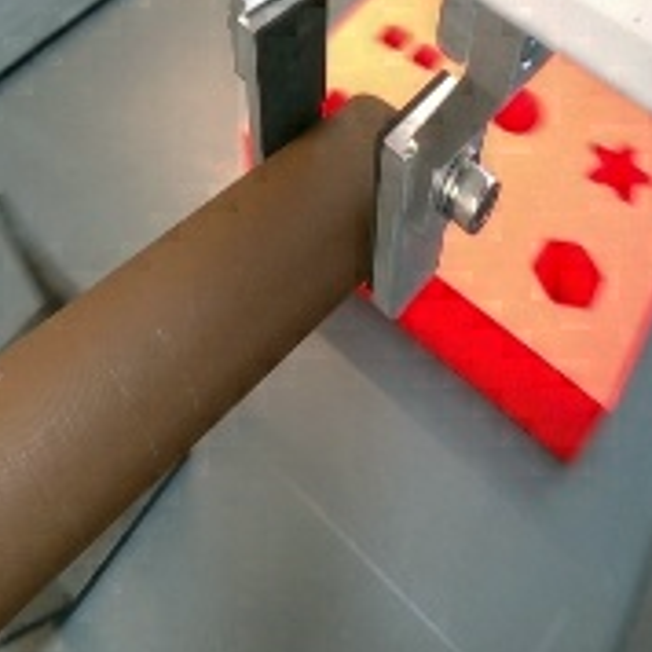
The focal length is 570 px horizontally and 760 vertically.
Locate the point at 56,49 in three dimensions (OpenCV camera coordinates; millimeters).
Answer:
(-216, -167, 452)

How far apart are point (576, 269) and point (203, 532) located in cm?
21.7

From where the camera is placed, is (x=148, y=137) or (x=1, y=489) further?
(x=148, y=137)

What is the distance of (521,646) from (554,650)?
0.050 feet

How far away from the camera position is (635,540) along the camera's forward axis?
288 mm

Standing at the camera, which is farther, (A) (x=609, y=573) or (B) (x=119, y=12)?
(B) (x=119, y=12)

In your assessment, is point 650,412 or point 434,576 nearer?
point 434,576

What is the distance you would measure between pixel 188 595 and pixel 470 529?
142 millimetres

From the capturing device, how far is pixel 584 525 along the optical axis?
0.291 metres

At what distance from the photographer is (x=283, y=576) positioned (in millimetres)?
279

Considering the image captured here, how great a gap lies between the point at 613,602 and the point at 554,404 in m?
0.075

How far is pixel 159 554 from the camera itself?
0.928 feet

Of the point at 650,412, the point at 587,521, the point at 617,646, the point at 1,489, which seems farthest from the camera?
the point at 650,412

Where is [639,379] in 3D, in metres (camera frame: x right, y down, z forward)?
(0.179, 0.023, 0.327)

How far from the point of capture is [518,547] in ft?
0.938

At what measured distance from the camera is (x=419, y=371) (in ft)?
1.077

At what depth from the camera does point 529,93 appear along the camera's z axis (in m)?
0.357

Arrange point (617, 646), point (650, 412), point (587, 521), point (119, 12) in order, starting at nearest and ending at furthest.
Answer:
1. point (617, 646)
2. point (587, 521)
3. point (650, 412)
4. point (119, 12)

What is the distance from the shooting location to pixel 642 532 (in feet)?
0.949

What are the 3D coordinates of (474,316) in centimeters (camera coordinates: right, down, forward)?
(7.5, -0.3, 29.2)

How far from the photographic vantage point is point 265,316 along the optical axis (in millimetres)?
117

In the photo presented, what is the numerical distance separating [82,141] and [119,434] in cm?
35.3

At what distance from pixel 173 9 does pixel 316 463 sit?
330 mm
